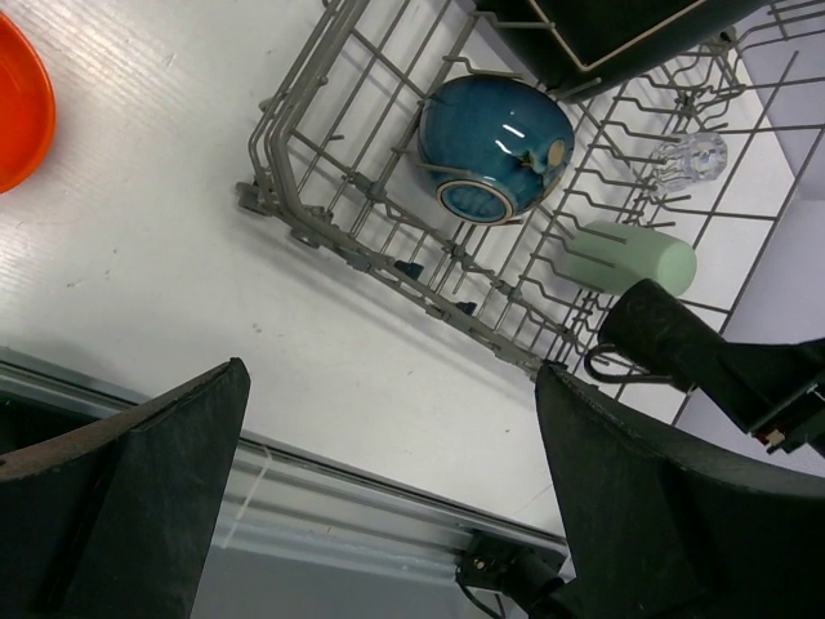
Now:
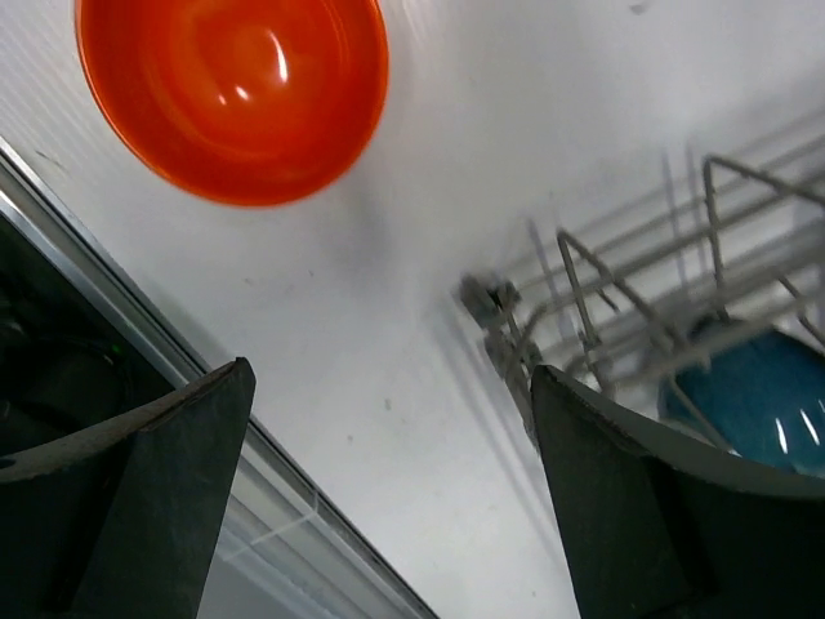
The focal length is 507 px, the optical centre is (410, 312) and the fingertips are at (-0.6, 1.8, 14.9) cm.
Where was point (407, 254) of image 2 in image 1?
[178, 196]
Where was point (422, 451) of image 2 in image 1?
[315, 353]
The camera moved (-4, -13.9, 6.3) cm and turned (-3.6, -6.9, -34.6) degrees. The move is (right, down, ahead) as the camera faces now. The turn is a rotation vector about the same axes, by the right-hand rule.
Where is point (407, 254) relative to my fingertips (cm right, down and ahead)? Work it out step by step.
In image 1: (178, 196)
Lens distortion: small
Without the rotation = (178, 196) rotated by (3.6, 6.9, 34.6) degrees = (353, 76)
Disparity in y = 76 - 254 = -178 px
Pixels from centre = 76 - 312 = -236 px
Depth = (focal length * move down - pixels from centre * move ahead) / disparity = (507 * (-13.9) - (-236) * 6.3) / (-178) = (-7047.3 - (-1486.8)) / (-178) = -5560.5 / (-178) = 31.2 cm
Right of the camera = (x - centre x) * depth / focal length = (407 - 410) * 31.2 / 507 = -0.2 cm
Down from the camera = (y - centre y) * depth / focal length = (254 - 312) * 31.2 / 507 = -3.6 cm
From the fingertips = (right, down, depth) - fingertips = (-0.2, -3.6, 31.2) - (-0.6, 1.8, 14.9) = (0.4, -5.4, 16.3) cm
Between the fingers? no
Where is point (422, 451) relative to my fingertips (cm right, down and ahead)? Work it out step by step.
In image 1: (315, 353)
Lens distortion: small
Without the rotation = (315, 353) rotated by (3.6, 6.9, 34.6) degrees = (376, 280)
Disparity in y = 280 - 451 = -171 px
Pixels from centre = 280 - 312 = -32 px
Depth = (focal length * move down - pixels from centre * move ahead) / disparity = (507 * (-13.9) - (-32) * 6.3) / (-171) = (-7047.3 - (-201.6)) / (-171) = -6845.7 / (-171) = 40.0 cm
Right of the camera = (x - centre x) * depth / focal length = (422 - 410) * 40.0 / 507 = 0.9 cm
Down from the camera = (y - centre y) * depth / focal length = (451 - 312) * 40.0 / 507 = 11.0 cm
From the fingertips = (right, down, depth) - fingertips = (0.9, 11.0, 40.0) - (-0.6, 1.8, 14.9) = (1.5, 9.2, 25.1) cm
Between the fingers? no
